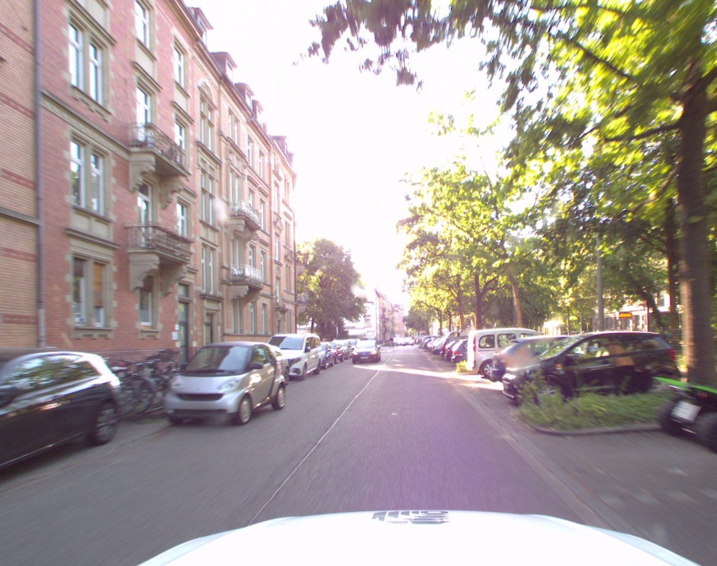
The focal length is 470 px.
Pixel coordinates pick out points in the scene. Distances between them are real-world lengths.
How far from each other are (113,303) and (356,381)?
8721mm

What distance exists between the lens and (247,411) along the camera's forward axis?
8.91m

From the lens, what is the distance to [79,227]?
15.7 m

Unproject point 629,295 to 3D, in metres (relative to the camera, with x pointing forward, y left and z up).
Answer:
(25.04, -15.47, -0.69)

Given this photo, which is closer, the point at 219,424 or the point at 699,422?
the point at 699,422

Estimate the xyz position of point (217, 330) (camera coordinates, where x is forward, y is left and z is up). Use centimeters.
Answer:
(2518, 724, -258)

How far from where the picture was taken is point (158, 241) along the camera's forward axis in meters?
18.2

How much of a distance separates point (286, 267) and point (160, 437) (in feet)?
107

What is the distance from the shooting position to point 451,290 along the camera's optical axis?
139 feet

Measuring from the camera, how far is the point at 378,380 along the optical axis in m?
17.1

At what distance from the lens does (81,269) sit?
51.8 ft

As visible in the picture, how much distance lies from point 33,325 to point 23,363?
8.58 meters

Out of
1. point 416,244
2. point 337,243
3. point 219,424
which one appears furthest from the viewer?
point 337,243

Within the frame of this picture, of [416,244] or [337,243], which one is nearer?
[416,244]

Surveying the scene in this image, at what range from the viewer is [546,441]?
610 cm

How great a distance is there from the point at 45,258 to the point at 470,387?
497 inches

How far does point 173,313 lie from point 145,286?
78.8 inches

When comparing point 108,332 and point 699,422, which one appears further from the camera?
point 108,332

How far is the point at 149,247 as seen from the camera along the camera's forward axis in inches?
776

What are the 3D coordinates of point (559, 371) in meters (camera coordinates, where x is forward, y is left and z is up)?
(9.00, -4.13, -1.79)

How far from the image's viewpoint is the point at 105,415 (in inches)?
292

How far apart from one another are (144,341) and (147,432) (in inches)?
442

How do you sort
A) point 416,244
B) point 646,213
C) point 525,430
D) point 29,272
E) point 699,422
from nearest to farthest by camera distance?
1. point 699,422
2. point 525,430
3. point 646,213
4. point 29,272
5. point 416,244
